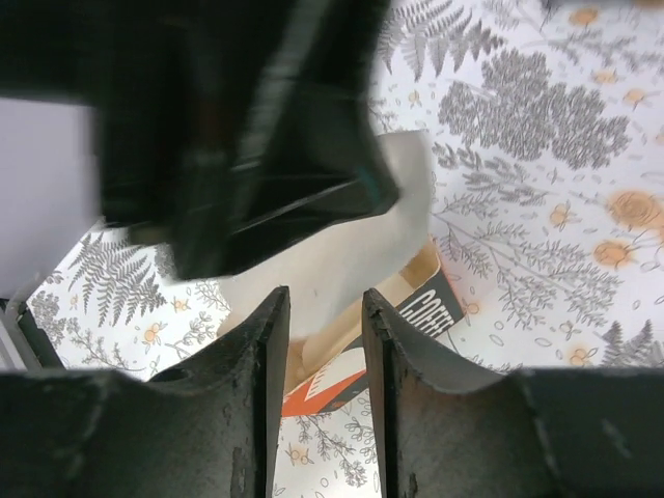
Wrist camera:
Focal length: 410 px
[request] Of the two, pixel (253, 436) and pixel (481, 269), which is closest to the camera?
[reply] pixel (253, 436)
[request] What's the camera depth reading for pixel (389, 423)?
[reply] 9.1 cm
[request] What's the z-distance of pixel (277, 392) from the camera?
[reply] 11.9 cm
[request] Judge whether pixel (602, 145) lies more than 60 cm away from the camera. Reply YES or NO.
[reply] NO
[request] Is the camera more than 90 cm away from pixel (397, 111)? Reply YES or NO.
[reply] NO
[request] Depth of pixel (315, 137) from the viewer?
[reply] 10.2 cm
